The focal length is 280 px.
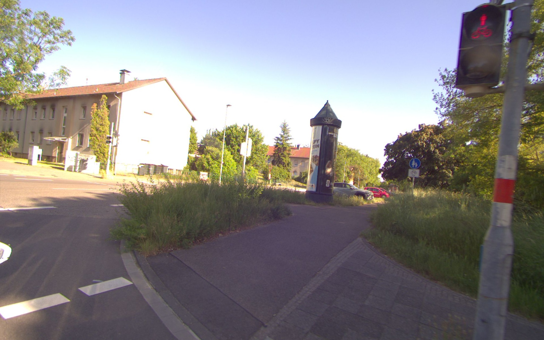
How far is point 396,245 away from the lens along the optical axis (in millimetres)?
5624

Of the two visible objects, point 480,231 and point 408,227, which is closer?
point 480,231

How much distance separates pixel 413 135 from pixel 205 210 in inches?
1697

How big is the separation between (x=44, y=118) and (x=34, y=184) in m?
28.6

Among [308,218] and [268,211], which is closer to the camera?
[268,211]

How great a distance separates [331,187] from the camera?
14.9m

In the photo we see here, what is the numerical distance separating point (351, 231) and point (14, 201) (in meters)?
9.03

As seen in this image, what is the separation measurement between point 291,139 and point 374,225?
4666 cm

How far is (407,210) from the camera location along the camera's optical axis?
8341 mm

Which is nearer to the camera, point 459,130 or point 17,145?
point 459,130

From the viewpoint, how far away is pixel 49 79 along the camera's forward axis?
22391mm

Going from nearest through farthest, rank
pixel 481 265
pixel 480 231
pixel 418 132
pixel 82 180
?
pixel 481 265
pixel 480 231
pixel 82 180
pixel 418 132

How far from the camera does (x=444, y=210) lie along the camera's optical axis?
7597 millimetres

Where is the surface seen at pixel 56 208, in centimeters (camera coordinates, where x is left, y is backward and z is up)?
(569, -734, -79)

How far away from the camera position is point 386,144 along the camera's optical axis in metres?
47.3

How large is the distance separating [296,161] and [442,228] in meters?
68.5

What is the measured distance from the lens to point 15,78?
19.5 metres

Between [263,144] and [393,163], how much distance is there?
21.0 m

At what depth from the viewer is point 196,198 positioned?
20.7 feet

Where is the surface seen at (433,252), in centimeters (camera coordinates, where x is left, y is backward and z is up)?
(-290, -508, -131)

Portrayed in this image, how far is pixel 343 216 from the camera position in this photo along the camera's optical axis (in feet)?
32.0

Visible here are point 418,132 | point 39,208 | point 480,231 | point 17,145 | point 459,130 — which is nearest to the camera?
point 480,231

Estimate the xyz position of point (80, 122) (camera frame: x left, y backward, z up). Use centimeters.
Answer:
(2012, -2923, 556)
